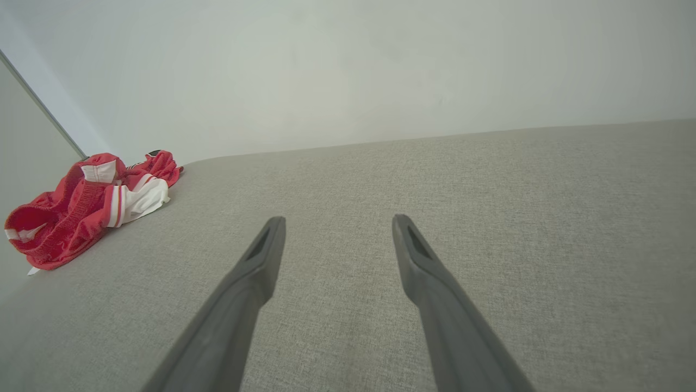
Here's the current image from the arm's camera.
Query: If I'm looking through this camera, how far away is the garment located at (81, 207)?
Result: 368 millimeters
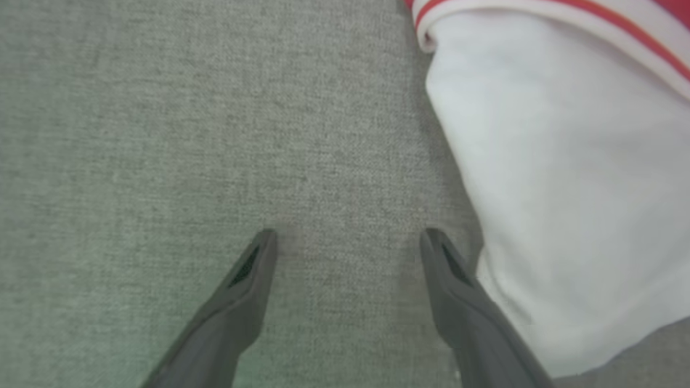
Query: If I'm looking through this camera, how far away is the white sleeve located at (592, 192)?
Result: 104 millimeters
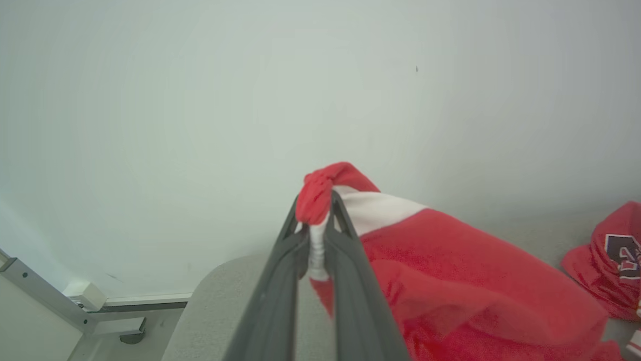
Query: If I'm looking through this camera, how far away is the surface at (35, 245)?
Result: 663 millimeters
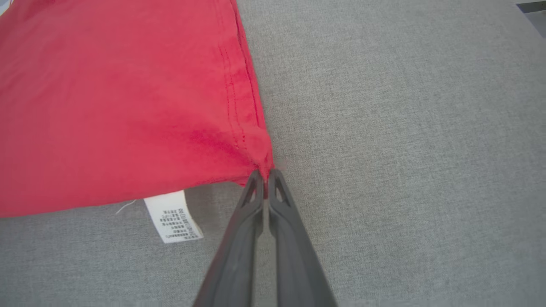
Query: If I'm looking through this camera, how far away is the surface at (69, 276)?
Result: 148 millimeters
